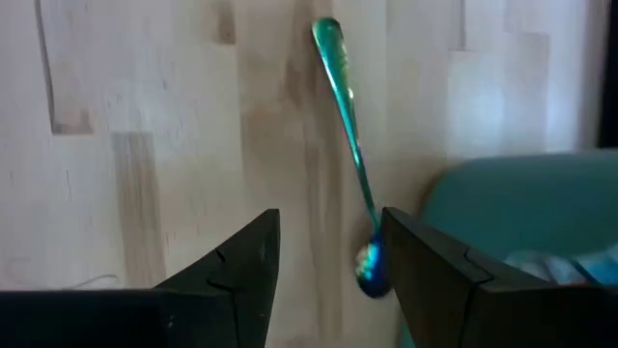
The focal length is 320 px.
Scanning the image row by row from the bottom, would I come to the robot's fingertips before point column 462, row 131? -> yes
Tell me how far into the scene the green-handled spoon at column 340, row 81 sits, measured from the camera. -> 17.7 cm
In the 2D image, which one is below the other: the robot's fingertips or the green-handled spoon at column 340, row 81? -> the robot's fingertips
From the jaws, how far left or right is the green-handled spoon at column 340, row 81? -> 0.8 cm right
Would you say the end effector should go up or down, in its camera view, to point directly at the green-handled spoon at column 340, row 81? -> up
